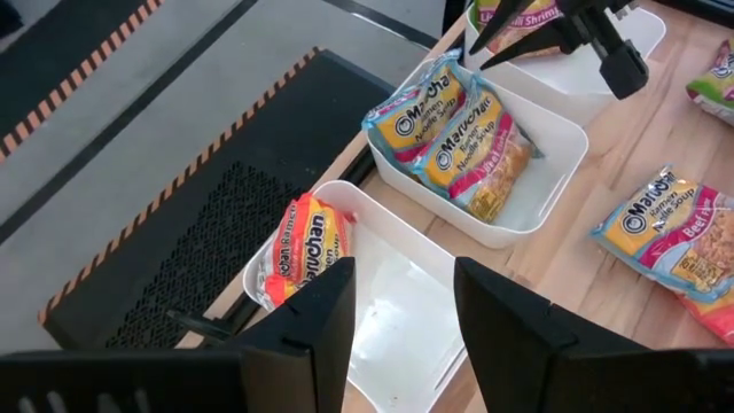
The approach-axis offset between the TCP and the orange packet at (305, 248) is 20.3 cm.
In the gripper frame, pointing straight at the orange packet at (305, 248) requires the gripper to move down.
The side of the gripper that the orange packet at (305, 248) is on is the left.
